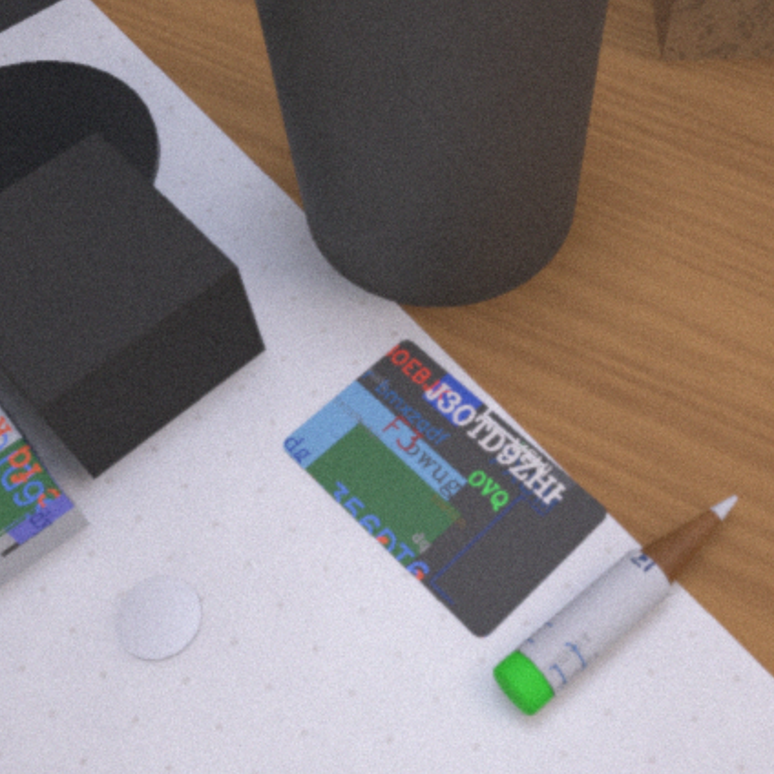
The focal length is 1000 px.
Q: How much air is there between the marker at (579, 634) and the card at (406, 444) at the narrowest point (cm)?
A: 1
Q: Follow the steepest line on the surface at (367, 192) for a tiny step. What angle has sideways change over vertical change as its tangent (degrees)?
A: 0
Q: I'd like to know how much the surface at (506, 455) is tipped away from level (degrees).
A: 0
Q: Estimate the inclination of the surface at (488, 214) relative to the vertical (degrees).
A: 0
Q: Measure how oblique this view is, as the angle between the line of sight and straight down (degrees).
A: 30
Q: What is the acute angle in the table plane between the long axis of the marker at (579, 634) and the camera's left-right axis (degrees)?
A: 39
